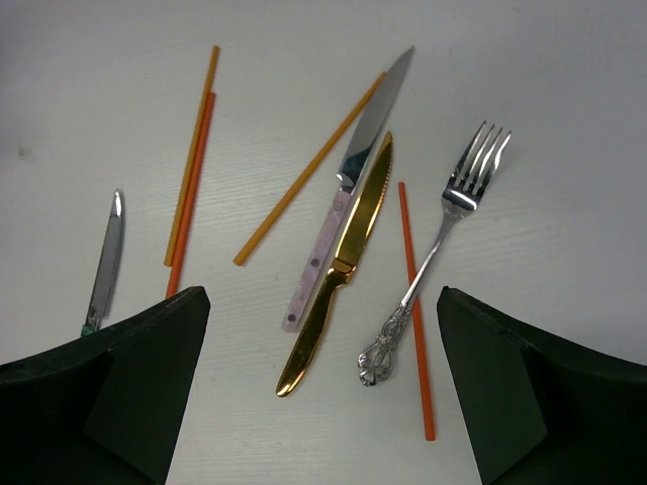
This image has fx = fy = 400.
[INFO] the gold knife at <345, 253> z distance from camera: 12 in
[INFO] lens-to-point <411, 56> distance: 12 in
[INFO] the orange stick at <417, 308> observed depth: 11 in
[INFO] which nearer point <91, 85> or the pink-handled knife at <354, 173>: The pink-handled knife at <354, 173>
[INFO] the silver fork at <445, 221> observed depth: 11 in
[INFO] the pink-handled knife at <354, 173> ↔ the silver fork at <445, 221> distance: 3 in
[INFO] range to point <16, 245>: 14 in
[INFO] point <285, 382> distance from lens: 12 in
